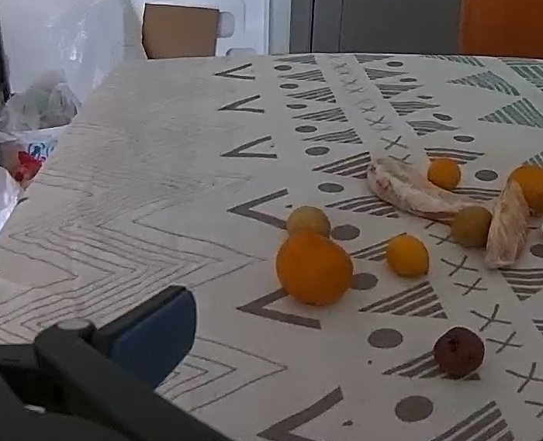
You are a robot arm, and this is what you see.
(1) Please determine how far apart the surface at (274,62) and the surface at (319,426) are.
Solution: 44.0 cm
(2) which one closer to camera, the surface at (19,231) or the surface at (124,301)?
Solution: the surface at (124,301)
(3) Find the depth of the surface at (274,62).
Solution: 60.4 cm
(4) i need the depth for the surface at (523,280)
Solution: 32.5 cm
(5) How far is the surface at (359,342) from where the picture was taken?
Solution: 29.3 cm
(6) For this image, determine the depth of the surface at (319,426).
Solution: 25.1 cm
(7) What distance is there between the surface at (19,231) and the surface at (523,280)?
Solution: 32.7 cm
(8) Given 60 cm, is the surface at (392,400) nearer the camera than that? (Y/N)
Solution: Y
